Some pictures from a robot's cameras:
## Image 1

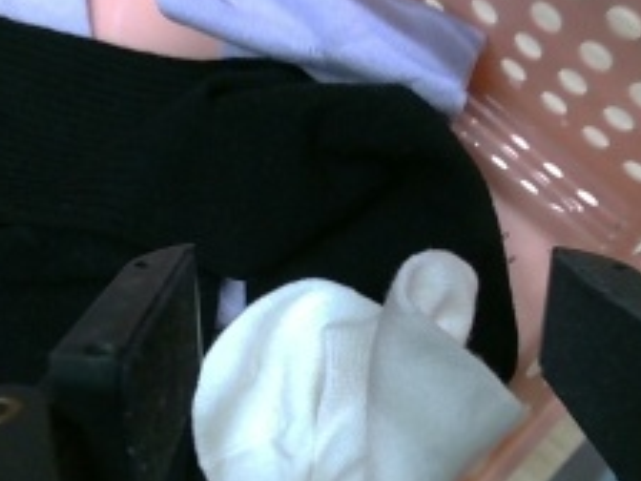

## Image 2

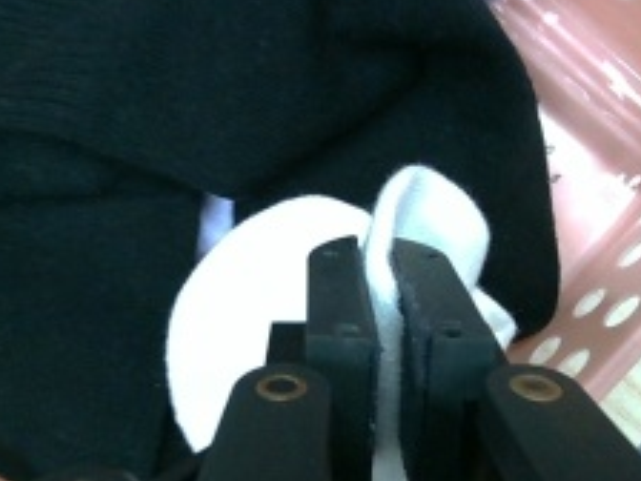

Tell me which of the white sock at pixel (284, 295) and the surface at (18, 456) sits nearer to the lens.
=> the white sock at pixel (284, 295)
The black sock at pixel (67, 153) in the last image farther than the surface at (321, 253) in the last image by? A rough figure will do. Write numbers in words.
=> three centimetres
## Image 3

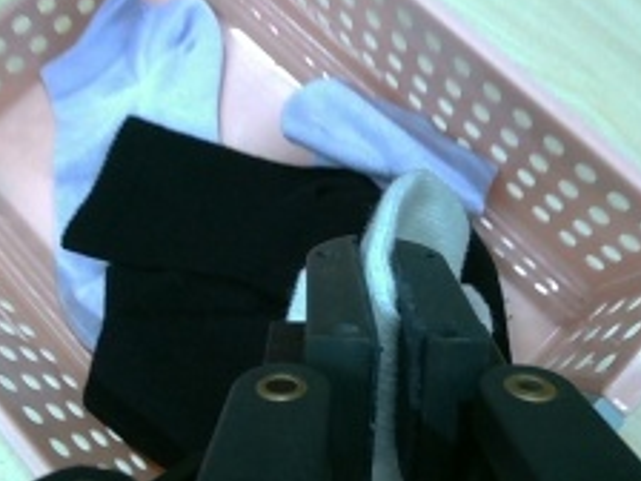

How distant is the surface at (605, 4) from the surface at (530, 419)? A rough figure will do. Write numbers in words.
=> thirty-one centimetres
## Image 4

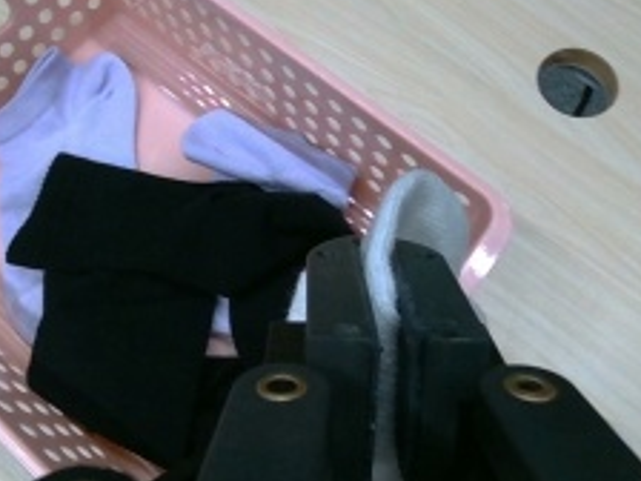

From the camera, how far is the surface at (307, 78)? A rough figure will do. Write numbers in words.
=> thirty centimetres
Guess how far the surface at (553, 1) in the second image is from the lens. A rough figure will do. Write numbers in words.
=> sixteen centimetres
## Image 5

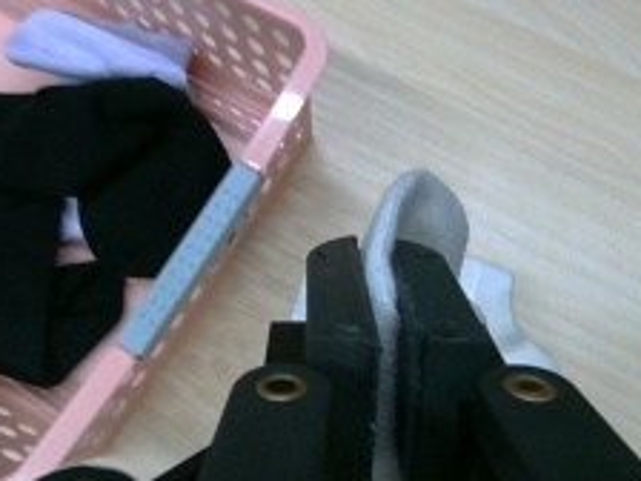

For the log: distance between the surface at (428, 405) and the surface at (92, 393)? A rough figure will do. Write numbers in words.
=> sixteen centimetres
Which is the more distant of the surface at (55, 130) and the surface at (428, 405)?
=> the surface at (55, 130)
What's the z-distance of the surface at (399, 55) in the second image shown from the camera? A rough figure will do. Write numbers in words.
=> fourteen centimetres
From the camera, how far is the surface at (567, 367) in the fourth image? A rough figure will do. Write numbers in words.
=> thirty-three centimetres
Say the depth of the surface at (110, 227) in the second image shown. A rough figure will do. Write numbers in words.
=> fourteen centimetres
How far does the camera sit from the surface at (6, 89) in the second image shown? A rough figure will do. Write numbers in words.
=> fourteen centimetres
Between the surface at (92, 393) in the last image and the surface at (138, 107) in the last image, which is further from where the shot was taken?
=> the surface at (138, 107) in the last image
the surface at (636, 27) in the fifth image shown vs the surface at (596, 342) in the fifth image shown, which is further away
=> the surface at (636, 27) in the fifth image shown
